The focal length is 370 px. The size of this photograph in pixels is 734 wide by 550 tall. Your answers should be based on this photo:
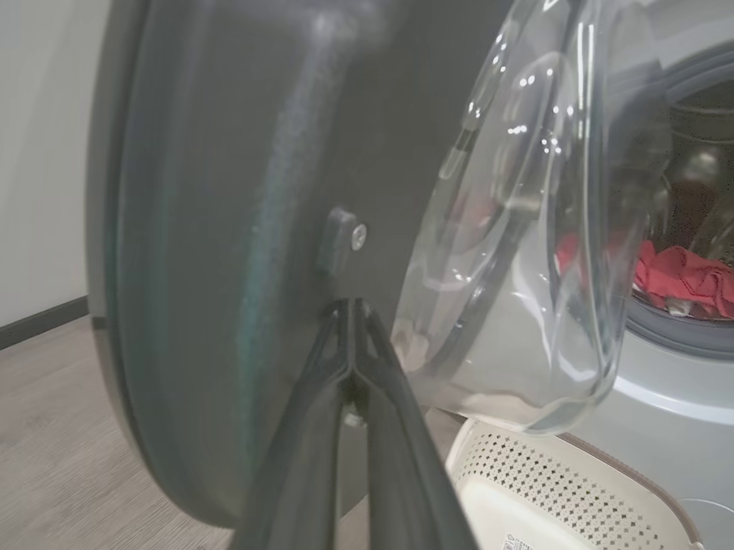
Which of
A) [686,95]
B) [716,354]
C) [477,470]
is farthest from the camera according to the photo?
[477,470]

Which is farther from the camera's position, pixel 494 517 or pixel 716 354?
pixel 494 517

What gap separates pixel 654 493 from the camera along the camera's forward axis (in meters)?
0.474

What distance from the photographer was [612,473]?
50.5 cm

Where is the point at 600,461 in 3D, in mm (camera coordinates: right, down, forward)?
(329, 262, 511)

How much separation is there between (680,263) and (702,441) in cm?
23.8

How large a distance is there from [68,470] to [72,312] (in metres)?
0.379

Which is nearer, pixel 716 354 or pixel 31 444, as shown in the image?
pixel 716 354

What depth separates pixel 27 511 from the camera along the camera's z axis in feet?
1.524

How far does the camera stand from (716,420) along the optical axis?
1.471ft

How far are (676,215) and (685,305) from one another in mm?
314

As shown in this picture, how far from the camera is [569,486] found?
0.547m

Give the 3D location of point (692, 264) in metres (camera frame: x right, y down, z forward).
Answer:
(0.440, -0.014, 0.498)

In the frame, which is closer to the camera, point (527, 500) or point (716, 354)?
point (716, 354)

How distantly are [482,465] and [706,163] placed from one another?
0.677 m

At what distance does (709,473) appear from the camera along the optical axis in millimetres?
473

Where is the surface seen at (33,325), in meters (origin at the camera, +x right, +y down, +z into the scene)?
(-0.660, 0.098, 0.715)

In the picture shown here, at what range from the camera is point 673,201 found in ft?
2.346

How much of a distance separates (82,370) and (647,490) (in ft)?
3.048

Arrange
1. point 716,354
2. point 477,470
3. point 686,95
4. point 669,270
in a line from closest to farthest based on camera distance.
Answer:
point 686,95 → point 716,354 → point 669,270 → point 477,470

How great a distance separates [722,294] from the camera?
475 mm

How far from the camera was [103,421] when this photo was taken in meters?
0.599

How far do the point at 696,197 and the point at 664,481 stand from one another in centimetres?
51.9
